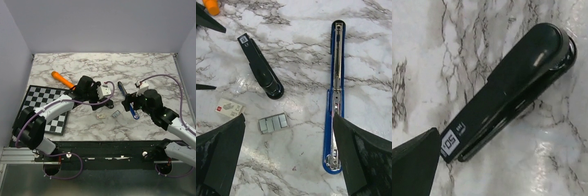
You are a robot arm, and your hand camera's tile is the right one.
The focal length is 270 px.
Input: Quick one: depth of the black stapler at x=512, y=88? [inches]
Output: 7.8 in
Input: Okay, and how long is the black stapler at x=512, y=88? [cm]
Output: 14.4 cm
